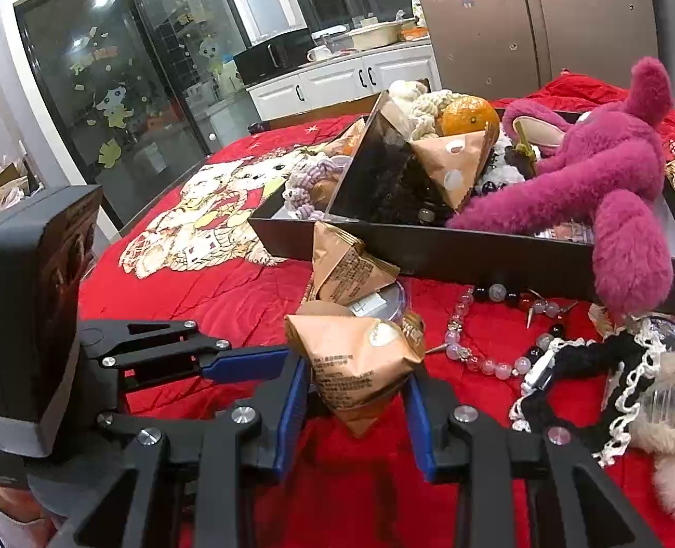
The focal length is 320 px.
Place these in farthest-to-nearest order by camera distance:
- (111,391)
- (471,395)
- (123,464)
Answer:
(471,395) → (111,391) → (123,464)

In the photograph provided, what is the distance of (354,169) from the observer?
167 mm

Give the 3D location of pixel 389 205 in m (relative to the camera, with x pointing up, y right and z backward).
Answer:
(0.044, 0.033, -0.198)

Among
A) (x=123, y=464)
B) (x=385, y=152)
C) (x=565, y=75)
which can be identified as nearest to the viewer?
(x=123, y=464)

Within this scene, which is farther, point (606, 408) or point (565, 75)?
point (565, 75)

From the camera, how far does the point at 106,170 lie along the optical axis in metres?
1.316

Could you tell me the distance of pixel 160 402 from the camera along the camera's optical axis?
7.38 inches

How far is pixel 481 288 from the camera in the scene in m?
0.168

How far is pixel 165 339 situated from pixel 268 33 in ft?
8.292

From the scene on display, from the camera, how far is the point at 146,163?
1540 millimetres

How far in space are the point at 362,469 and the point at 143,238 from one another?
1.495ft

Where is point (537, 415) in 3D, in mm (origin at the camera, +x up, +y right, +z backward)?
(-58, 80, -102)

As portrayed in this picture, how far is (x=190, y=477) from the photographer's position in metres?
0.066

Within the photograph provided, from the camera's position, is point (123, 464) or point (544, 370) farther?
point (544, 370)

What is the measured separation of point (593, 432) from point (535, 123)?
0.833 feet

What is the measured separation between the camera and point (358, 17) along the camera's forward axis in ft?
5.206

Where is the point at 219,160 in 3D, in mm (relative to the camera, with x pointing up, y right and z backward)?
(222, -235, -573)

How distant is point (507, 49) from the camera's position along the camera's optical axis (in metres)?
0.801

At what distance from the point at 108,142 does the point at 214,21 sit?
1.223 metres

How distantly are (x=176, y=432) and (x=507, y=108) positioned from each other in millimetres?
341

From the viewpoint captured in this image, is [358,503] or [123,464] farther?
[358,503]

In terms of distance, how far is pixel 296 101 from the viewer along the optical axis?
180.8 cm

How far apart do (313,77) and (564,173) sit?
1.902 meters
